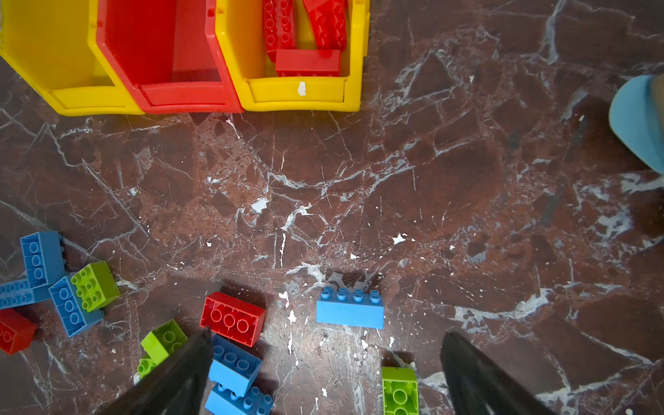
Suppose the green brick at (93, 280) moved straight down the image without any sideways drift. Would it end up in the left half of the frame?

yes

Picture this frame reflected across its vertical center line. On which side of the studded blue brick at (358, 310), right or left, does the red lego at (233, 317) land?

right

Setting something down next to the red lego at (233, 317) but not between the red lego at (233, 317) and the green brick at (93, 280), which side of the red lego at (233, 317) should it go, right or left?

right

